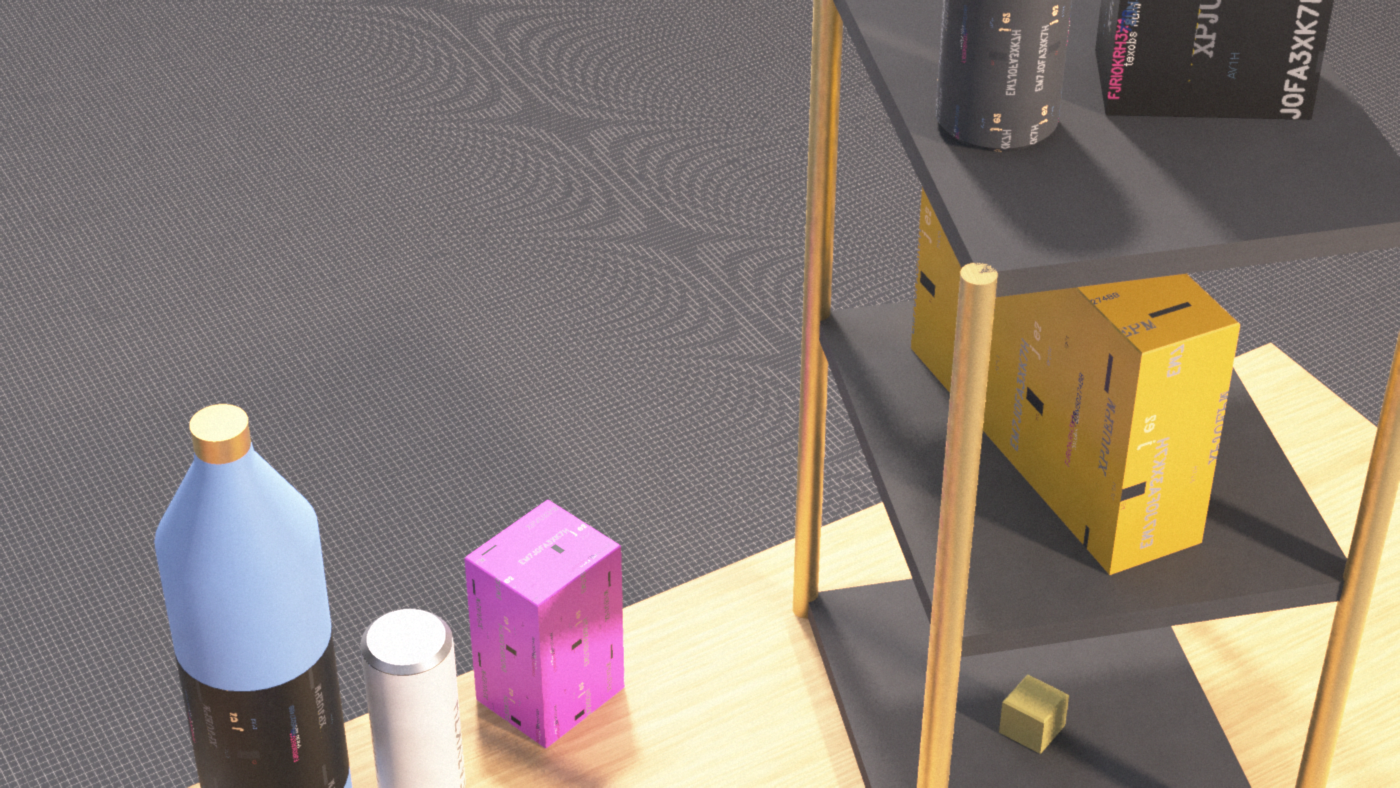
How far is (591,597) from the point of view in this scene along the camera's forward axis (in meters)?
1.49

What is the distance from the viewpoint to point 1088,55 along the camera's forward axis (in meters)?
1.25

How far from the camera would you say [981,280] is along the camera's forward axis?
1106 millimetres

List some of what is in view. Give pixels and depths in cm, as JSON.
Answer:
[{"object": "can", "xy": [413, 701], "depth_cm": 141.3}, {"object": "cube", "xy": [1033, 713], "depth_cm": 149.3}]

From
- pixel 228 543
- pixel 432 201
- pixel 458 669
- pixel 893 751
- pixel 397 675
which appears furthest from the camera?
pixel 432 201

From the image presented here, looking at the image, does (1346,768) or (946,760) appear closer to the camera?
(946,760)

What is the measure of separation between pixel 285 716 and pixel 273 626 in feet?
0.23

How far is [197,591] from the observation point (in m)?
1.31

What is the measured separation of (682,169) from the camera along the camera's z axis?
3.59 meters

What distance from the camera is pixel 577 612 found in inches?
58.56

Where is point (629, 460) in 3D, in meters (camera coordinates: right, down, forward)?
(-0.088, 0.083, 3.087)

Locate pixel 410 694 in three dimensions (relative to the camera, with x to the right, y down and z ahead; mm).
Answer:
(-166, 172, 1409)

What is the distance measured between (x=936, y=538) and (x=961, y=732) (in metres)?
0.25

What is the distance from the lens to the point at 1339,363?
3.24m

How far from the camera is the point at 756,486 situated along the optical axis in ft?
10.01

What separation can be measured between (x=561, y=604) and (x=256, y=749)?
0.20 meters

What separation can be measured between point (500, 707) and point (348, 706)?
49.45 inches
